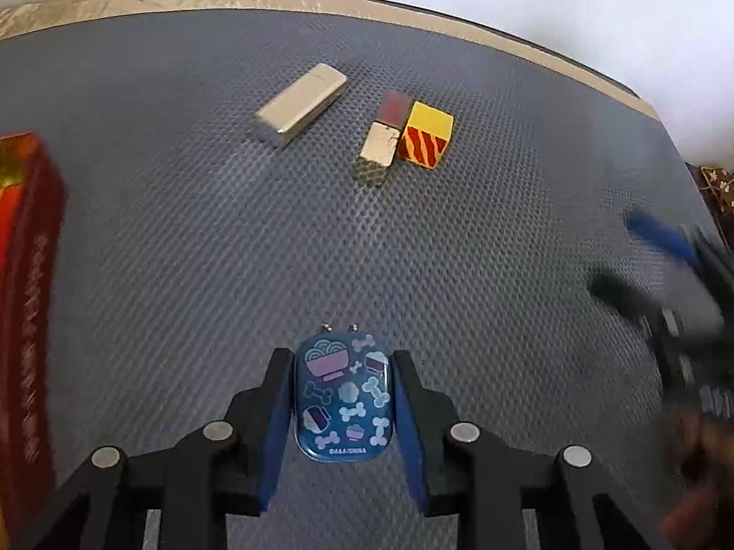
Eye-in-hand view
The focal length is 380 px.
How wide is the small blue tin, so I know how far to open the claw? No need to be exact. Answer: Roughly 0.03 meters.
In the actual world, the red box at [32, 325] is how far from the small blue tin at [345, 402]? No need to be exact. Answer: It's about 0.16 meters.
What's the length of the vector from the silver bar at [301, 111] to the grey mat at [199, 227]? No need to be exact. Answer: Estimated: 0.10 meters.
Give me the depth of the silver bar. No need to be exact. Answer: That's 0.24 meters.
